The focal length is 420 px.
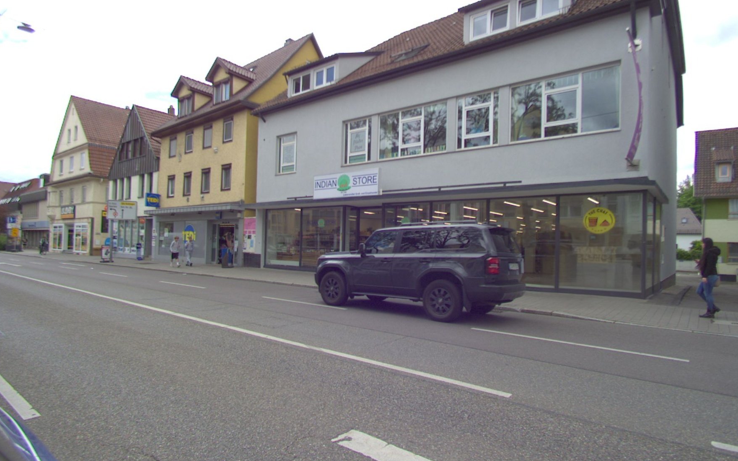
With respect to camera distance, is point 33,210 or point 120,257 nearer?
point 120,257

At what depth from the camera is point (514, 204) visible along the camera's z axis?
1586cm

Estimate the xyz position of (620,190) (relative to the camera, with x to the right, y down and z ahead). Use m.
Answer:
(6.87, -1.07, 11.65)

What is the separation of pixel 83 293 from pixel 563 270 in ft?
37.8

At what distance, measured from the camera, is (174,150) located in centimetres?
2829

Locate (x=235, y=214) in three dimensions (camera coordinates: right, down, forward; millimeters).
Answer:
(-7388, -836, 22925)

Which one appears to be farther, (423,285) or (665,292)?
(665,292)

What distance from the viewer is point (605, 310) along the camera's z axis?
32.9 feet

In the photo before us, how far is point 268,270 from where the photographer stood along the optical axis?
21111 mm

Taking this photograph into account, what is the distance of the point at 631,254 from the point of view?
11653mm

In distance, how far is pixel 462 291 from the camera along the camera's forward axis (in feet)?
25.5

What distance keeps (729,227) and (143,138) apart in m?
46.2

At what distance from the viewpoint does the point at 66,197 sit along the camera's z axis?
41.8 metres

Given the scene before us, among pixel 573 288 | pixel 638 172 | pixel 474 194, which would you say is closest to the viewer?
pixel 573 288

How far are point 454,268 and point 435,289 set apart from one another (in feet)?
1.94

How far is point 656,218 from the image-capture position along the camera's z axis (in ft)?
42.3

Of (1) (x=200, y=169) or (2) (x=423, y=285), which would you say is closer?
(2) (x=423, y=285)

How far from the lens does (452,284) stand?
7.82m

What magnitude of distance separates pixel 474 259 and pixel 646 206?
677 centimetres

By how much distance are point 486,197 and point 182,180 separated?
826 inches

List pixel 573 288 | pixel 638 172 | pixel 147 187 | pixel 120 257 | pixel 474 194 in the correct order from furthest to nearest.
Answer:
pixel 120 257 > pixel 147 187 > pixel 474 194 > pixel 638 172 > pixel 573 288

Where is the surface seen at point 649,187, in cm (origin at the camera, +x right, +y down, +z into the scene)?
(728, -110, 1109)

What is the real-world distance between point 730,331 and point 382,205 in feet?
38.6
